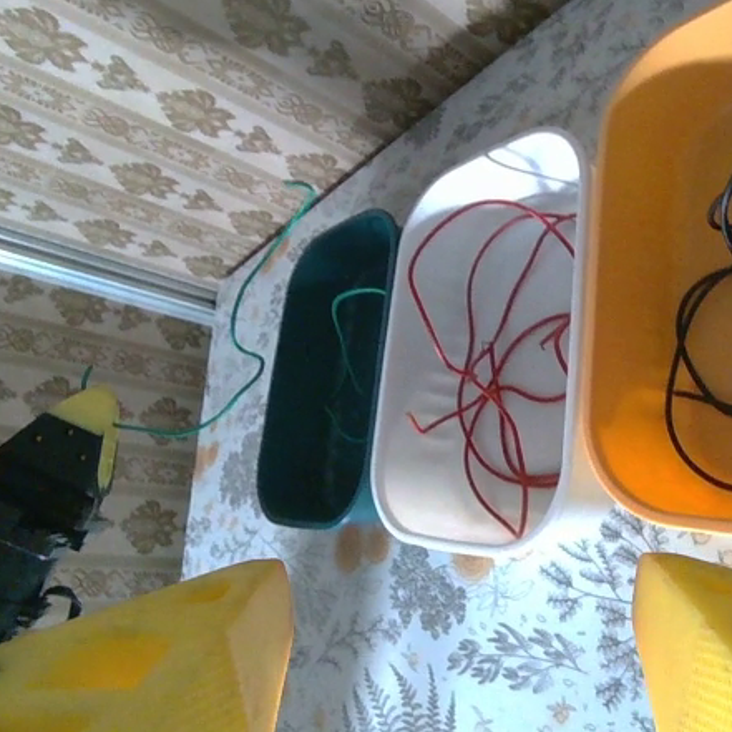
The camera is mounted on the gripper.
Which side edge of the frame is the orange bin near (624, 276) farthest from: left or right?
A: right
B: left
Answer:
B
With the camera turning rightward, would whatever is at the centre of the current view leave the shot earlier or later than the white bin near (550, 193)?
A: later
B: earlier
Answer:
B
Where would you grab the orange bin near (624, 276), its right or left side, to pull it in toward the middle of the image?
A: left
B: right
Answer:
A
